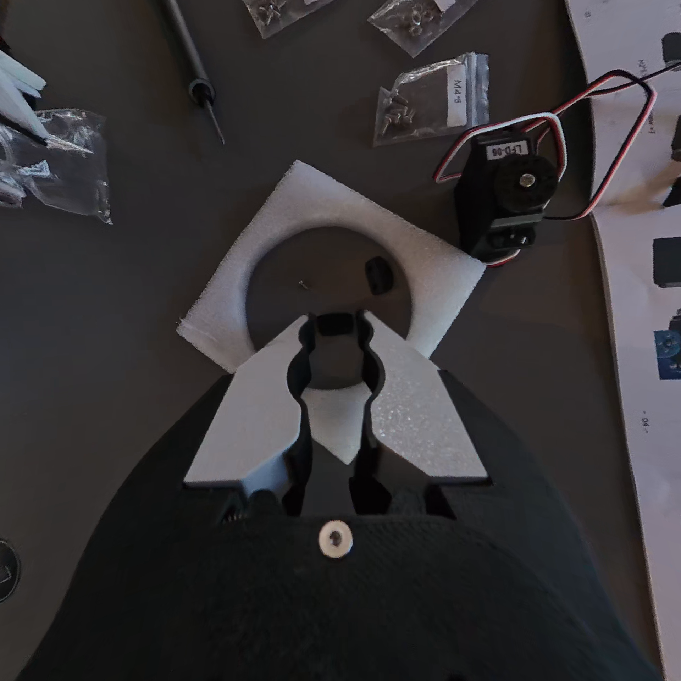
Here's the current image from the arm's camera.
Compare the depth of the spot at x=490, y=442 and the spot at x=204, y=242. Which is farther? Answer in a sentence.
I'd go with the spot at x=204, y=242.
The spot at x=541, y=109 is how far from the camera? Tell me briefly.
Close to 6.0 inches.
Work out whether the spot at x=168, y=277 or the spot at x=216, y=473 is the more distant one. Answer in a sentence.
The spot at x=168, y=277 is farther.
